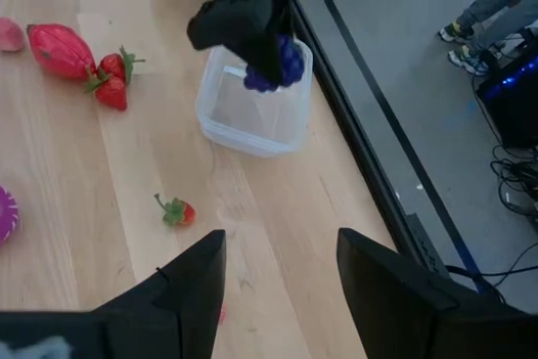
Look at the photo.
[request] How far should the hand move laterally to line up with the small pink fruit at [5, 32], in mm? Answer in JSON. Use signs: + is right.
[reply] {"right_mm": -262}
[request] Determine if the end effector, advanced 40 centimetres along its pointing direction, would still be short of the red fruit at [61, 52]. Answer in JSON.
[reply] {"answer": false}
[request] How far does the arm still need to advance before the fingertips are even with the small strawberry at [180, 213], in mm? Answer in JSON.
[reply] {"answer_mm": 199}
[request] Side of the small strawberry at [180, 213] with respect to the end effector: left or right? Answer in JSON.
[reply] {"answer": "left"}
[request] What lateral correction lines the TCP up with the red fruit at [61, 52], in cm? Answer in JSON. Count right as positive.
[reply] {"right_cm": -20.0}
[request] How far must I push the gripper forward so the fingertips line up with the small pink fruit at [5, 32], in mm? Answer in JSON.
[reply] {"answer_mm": 274}
